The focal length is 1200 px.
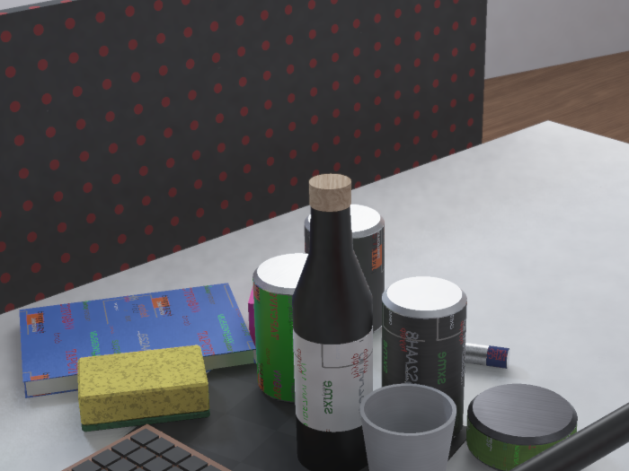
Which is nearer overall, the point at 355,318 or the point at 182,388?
the point at 355,318

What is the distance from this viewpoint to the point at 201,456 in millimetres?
924

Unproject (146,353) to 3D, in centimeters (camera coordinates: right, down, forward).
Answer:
(-14.4, 10.2, 103.2)

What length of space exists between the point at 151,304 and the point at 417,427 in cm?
36.1

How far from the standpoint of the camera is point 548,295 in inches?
46.91

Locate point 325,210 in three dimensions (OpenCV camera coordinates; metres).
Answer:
(0.008, -0.018, 0.847)

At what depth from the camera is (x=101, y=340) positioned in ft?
3.587

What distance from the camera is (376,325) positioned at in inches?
44.14

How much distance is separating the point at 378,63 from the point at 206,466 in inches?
32.55

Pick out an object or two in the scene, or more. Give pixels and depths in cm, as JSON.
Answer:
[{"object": "can", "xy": [426, 337], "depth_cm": 90.9}, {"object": "cup", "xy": [409, 451], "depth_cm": 83.2}, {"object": "bottle", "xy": [332, 336], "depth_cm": 87.1}]

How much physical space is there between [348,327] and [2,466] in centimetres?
30.3

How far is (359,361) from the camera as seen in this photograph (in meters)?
0.887

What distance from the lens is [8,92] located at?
125.9cm

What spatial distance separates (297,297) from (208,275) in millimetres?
384

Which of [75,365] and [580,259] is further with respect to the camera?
[580,259]

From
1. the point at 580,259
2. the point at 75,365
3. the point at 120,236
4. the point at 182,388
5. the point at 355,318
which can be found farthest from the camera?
the point at 120,236

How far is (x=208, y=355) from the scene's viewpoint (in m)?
1.064

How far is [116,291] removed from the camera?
4.010 ft
